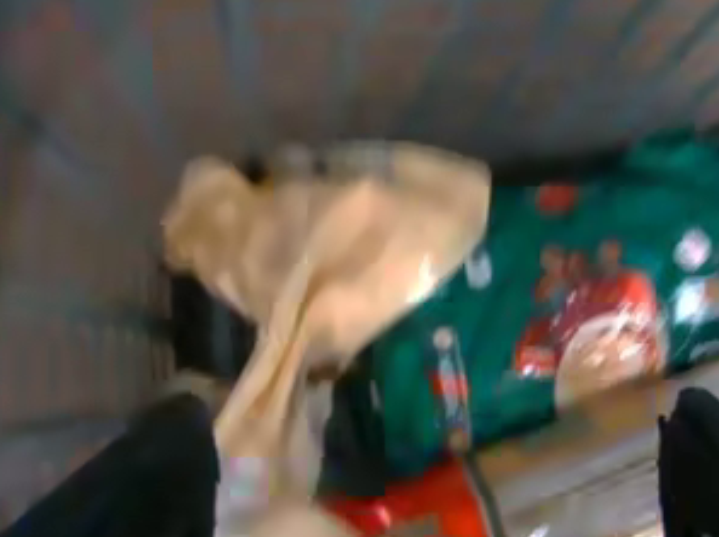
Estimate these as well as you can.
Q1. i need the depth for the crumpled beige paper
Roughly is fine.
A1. The camera is 313 mm from the crumpled beige paper.

